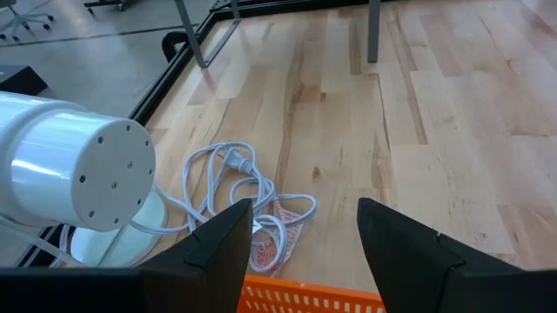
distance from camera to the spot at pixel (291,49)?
53.3 centimeters

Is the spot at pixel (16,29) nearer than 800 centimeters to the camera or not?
yep

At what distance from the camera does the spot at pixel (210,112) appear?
44.0 centimeters

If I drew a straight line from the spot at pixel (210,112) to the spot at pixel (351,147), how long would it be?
22.6 centimeters

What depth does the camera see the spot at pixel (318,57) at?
49.6 centimeters

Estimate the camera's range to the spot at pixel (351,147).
34.1 centimeters

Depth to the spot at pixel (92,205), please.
20.2 centimeters

